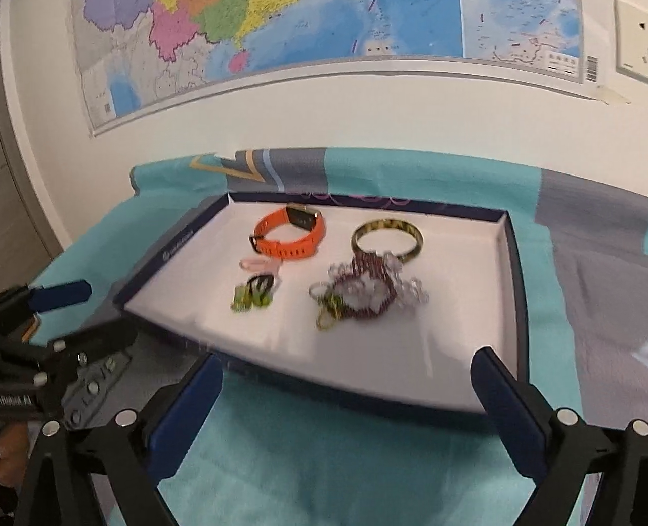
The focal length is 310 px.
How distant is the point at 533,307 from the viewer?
0.184 meters

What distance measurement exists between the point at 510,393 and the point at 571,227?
0.998ft

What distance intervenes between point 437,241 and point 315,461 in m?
0.202

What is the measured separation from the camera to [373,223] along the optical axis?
28.1 centimetres

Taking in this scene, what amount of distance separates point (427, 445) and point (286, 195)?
0.855 feet

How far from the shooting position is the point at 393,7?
0.758 feet

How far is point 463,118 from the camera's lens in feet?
0.919

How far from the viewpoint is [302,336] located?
0.202m

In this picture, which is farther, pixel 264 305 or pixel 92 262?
pixel 92 262

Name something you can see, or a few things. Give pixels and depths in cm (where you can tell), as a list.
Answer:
- orange watch (290, 234)
- white floor (182, 302): 24.7 cm
- yellow-brown bangle (387, 237)
- pink clip (258, 265): 26.5 cm

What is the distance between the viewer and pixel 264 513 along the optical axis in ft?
0.377

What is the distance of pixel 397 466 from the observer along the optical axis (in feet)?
0.416

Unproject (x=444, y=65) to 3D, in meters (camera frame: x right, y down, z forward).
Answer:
(0.121, -0.206, 0.253)

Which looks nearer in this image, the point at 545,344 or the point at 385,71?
the point at 545,344

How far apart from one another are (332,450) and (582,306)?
207 millimetres

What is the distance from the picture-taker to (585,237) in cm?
24.5

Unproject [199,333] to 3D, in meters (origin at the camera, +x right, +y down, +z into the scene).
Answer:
(-0.095, 0.053, 0.216)

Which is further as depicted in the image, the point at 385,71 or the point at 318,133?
the point at 318,133
